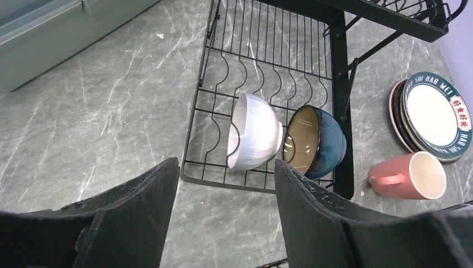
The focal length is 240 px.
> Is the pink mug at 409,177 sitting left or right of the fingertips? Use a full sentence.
The side of the gripper that the pink mug at 409,177 is on is the right.
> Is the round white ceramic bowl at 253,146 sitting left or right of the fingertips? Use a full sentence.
The side of the gripper that the round white ceramic bowl at 253,146 is on is the right.
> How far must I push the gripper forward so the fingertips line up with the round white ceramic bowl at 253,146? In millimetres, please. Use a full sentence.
For the fingertips to be even with the round white ceramic bowl at 253,146, the arm must advance 111 millimetres.
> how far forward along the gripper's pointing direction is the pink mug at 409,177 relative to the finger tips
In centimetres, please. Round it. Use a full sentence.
Only counting the approach direction, the pink mug at 409,177 is forward of the fingertip plane by 12 centimetres.
